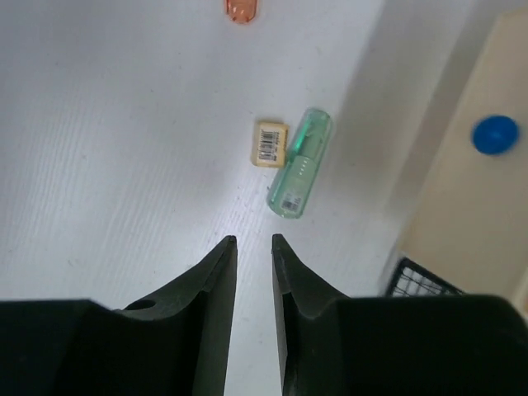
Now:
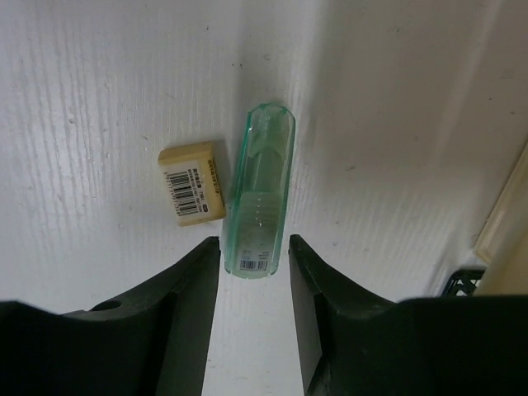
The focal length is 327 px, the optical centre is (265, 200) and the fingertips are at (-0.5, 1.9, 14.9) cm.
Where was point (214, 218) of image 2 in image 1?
[277, 166]
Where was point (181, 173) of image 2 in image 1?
[269, 132]
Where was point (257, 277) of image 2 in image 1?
[290, 217]
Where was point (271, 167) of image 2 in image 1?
[314, 145]
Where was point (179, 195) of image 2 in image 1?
[264, 145]
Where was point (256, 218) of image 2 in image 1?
[300, 173]
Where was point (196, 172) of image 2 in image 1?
[278, 134]
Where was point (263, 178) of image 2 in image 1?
[309, 150]
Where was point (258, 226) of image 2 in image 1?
[300, 178]
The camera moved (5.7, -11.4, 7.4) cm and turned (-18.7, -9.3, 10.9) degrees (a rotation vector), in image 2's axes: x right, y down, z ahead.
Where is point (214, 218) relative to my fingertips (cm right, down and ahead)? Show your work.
In image 1: (277, 166)
Lens distortion: small
With the camera's turn undone = (277, 166) rotated by (18.7, 9.3, -10.9) degrees = (316, 41)
Disparity in y = 41 - 218 = -177 px
Pixels from centre = 41 - 200 = -159 px
Depth = (focal length * move down - pixels from centre * move ahead) / disparity = (327 * (-11.4) - (-159) * 7.4) / (-177) = (-3727.8 - (-1176.6)) / (-177) = -2551.2 / (-177) = 14.4 cm
Right of the camera = (x - centre x) * depth / focal length = (214 - 265) * 14.4 / 327 = -2.2 cm
Down from the camera = (y - centre y) * depth / focal length = (218 - 200) * 14.4 / 327 = 0.8 cm
Offset = (right, down, depth) - fingertips = (-2.2, 0.8, 14.4) - (-0.5, 1.9, 14.9) = (-1.7, -1.1, -0.5) cm
Between the fingers? maybe
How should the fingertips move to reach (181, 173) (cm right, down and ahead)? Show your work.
In image 1: (269, 132)
Lens distortion: small
With the camera's turn undone = (269, 132) rotated by (18.7, 9.3, -10.9) degrees = (301, 2)
Disparity in y = 2 - 173 = -171 px
Pixels from centre = 2 - 200 = -198 px
Depth = (focal length * move down - pixels from centre * move ahead) / disparity = (327 * (-11.4) - (-198) * 7.4) / (-171) = (-3727.8 - (-1465.2)) / (-171) = -2262.6 / (-171) = 13.2 cm
Right of the camera = (x - centre x) * depth / focal length = (181 - 265) * 13.2 / 327 = -3.4 cm
Down from the camera = (y - centre y) * depth / focal length = (173 - 200) * 13.2 / 327 = -1.1 cm
Offset = (right, down, depth) - fingertips = (-3.4, -1.1, 13.2) - (-0.5, 1.9, 14.9) = (-2.9, -3.0, -1.7) cm
Between the fingers? no
